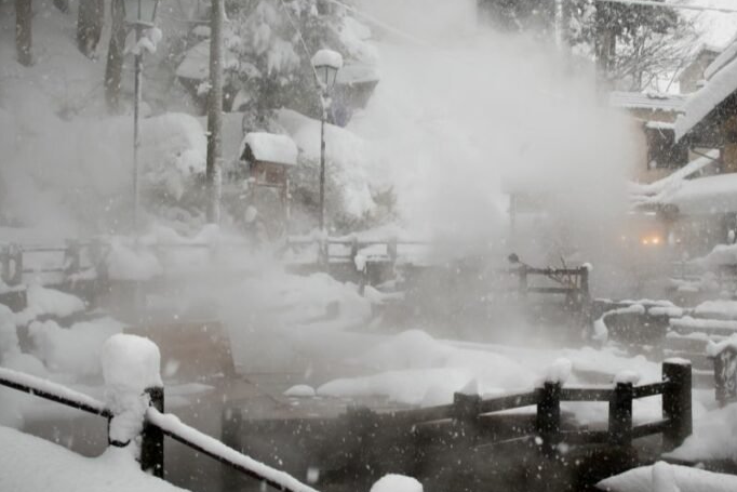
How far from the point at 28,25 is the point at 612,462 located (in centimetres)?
2964

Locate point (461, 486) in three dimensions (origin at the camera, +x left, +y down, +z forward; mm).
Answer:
(-944, 2383, 6129)

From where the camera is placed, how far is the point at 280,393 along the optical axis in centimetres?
897

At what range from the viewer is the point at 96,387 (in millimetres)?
9379

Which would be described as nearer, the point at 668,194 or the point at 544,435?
the point at 544,435

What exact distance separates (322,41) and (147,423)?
1003 inches

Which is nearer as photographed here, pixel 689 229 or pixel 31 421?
pixel 31 421

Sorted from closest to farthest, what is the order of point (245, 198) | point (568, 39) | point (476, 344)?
point (476, 344)
point (245, 198)
point (568, 39)

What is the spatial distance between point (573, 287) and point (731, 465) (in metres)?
11.9

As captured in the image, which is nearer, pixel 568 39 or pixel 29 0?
pixel 29 0

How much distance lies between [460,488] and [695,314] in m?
11.8

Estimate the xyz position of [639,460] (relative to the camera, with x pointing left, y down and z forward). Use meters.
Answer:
(-3.06, 2.41, 6.77)

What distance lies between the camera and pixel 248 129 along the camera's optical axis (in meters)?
25.9

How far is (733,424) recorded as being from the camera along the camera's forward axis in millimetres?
7262

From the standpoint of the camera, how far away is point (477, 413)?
632 centimetres

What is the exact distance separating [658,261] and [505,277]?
8574 mm

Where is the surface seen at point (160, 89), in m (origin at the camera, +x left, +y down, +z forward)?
(9.66, -7.36, 28.62)

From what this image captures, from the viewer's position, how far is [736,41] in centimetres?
3015

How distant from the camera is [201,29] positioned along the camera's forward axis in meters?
27.7

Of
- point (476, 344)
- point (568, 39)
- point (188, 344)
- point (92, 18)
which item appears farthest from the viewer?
point (568, 39)

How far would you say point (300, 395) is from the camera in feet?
28.8

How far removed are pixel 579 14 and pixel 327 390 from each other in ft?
106

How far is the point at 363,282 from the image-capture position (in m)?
17.5
